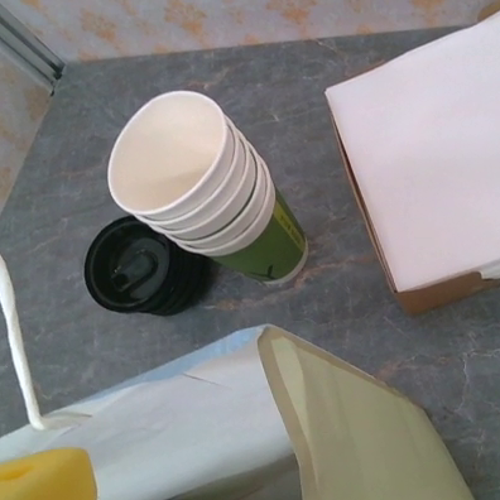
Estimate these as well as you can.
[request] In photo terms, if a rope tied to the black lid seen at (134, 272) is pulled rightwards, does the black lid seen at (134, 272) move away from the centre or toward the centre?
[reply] toward the centre
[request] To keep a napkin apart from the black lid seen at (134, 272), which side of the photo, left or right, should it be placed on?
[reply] right
